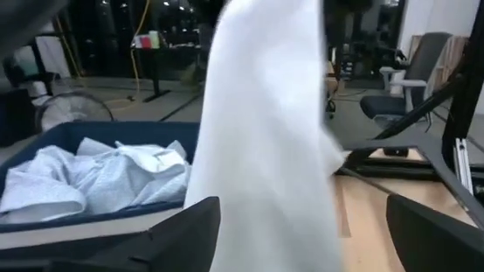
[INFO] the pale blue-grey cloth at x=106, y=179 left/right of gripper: Left
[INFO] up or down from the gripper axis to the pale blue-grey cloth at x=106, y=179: Down
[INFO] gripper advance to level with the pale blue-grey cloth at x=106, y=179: 229 millimeters
